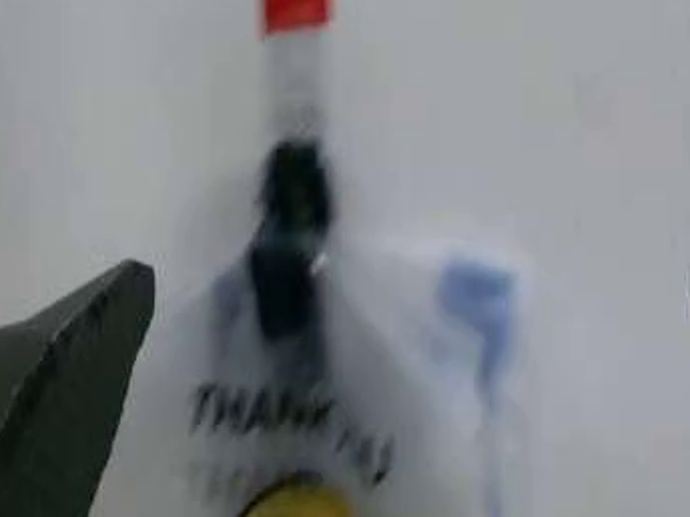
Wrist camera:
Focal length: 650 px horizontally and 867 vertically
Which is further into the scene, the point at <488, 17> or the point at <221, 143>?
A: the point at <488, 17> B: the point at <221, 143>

B

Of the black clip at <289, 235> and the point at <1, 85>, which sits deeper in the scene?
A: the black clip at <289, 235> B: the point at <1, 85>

B

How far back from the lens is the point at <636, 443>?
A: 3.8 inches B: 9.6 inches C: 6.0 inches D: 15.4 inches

D

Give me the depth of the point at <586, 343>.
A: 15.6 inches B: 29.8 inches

A

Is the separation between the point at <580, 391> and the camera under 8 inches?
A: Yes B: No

B

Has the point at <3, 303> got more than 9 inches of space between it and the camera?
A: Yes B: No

A

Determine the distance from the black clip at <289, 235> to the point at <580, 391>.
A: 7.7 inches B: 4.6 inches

A

